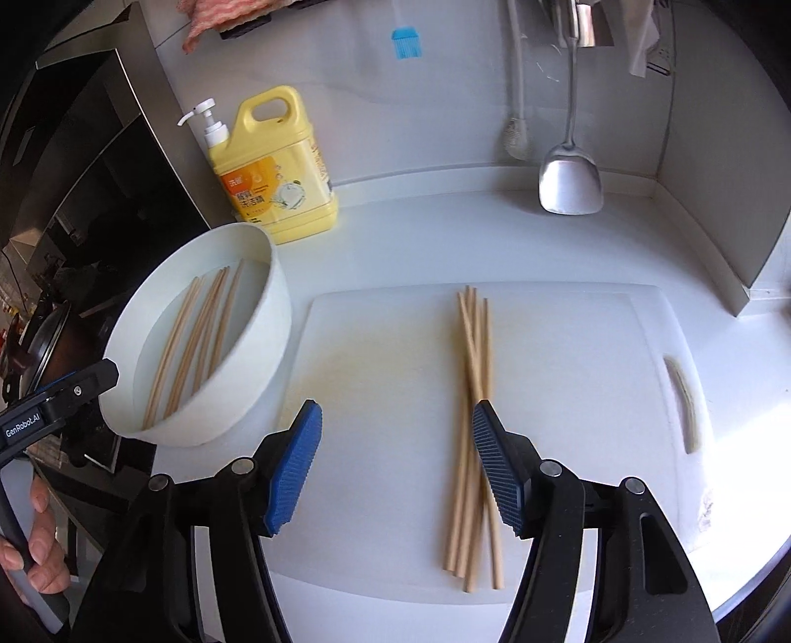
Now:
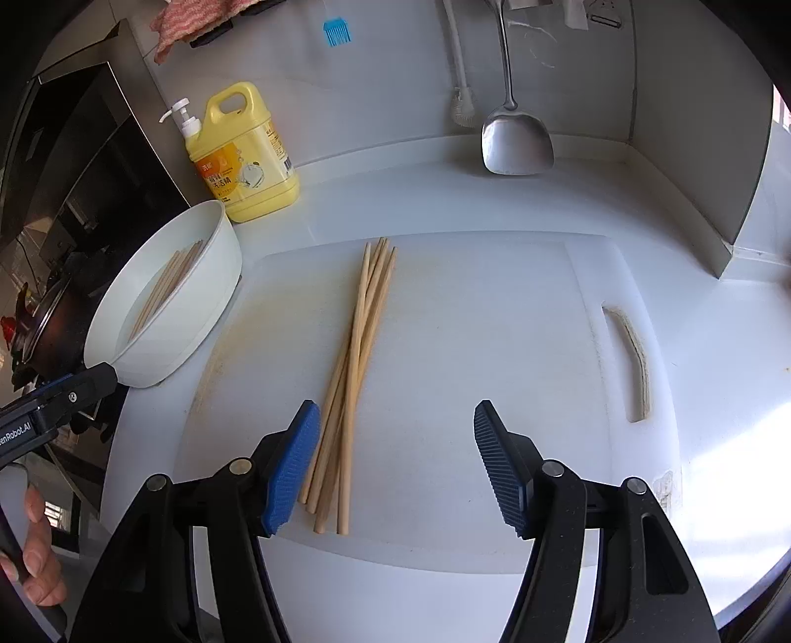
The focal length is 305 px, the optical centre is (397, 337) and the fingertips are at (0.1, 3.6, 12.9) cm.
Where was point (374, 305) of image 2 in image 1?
[486, 366]
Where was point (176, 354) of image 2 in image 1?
[234, 414]
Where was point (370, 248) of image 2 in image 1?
[463, 300]
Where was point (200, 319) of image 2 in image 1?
[262, 374]
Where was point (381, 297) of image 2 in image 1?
[489, 356]
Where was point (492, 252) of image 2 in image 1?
[573, 306]
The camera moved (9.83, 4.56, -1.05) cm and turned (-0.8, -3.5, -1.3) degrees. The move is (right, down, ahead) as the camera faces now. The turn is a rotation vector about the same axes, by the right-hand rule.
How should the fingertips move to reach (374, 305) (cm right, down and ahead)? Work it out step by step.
In image 1: (486, 366)
Lens distortion: small
With the camera's turn undone = (486, 366) rotated by (0.8, 3.5, 1.3) degrees = (506, 365)
Shift in x = 506 − 374 = 132 px
Pixels from centre = 506 − 397 = 109 px
Depth = (focal length × move right − pixels from centre × move ahead) ÷ shift = (305 × 9.83 − 109 × (-1.05)) ÷ 132 = (2998.15 − (-114.45)) ÷ 132 = 3112.6 ÷ 132 = 23.6 cm
Right of the camera = (x − centre x) × depth ÷ focal length = (374 − 397) × 23.6 ÷ 305 = -1.8 cm
Down from the camera = (y − centre y) × depth ÷ focal length = (305 − 337) × 23.6 ÷ 305 = -2.5 cm
From the fingertips = (right, down, depth) − fingertips = (-1.8, -2.5, 23.6) − (0.1, 3.6, 12.9) = (-1.9, -6.1, 10.7) cm
Would the fingertips close on that exact spot? no
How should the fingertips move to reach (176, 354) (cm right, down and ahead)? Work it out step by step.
In image 1: (234, 414)
Lens distortion: too large to triangulate
Estimated depth ≈ 25.9 cm
Right of the camera ≈ -23.2 cm
Down from the camera ≈ 1.8 cm
From the fingertips = (right, down, depth) − fingertips = (-23.2, 1.8, 25.9) − (0.1, 3.6, 12.9) = (-23.3, -1.8, 13.0) cm
Would the fingertips close on that exact spot? no
